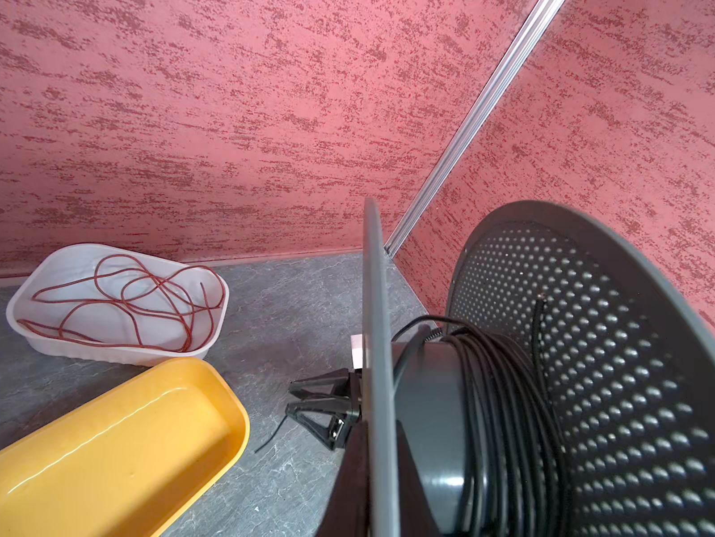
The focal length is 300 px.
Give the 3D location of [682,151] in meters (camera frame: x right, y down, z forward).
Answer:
(0.573, -0.192, 0.493)

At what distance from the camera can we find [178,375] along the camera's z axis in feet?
1.527

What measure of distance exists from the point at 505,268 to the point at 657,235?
25.00 inches

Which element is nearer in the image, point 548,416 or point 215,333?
point 548,416

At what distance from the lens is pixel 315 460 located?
1.644ft

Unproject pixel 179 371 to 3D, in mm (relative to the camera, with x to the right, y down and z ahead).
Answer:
(-259, 141, 461)

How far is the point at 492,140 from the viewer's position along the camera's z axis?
746 mm

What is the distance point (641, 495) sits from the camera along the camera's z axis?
2.68 inches

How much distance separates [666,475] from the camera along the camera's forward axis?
0.062 metres

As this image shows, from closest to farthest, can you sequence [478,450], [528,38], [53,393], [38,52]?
[478,450] < [38,52] < [53,393] < [528,38]

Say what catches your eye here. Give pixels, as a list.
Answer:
- black wire (507, 419)

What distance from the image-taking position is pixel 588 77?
0.586 m

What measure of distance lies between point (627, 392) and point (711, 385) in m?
0.019

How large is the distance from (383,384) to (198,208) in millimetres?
593

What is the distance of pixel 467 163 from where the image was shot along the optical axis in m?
0.804

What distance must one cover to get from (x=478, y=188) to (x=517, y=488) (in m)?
0.791

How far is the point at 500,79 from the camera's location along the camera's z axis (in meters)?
0.699

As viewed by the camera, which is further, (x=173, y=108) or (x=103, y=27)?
(x=173, y=108)
